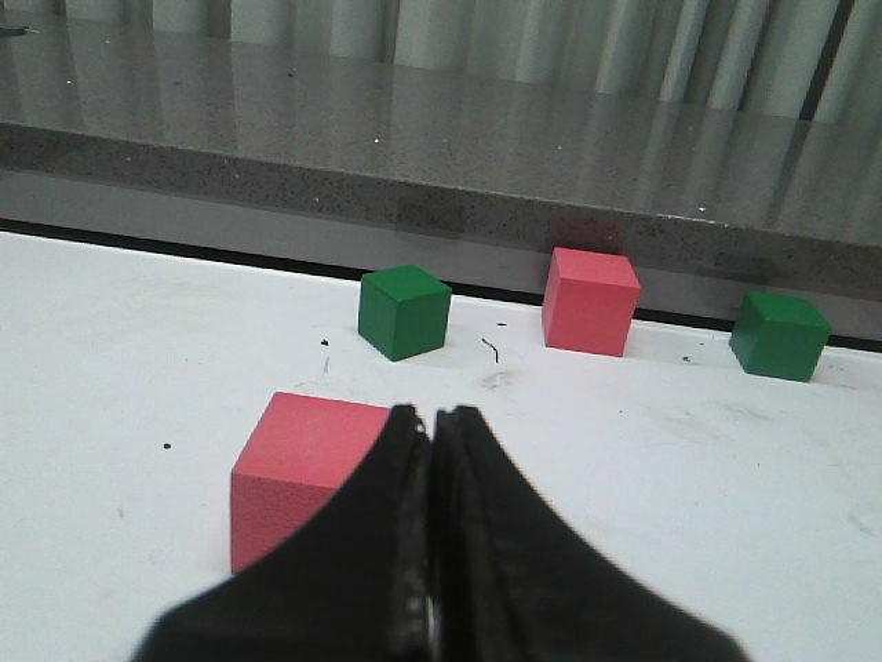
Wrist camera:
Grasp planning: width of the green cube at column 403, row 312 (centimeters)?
6.4

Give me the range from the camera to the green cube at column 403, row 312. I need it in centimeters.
46.3

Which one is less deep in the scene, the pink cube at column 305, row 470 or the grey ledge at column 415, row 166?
pink cube

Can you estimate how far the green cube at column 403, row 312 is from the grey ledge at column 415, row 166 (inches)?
6.9

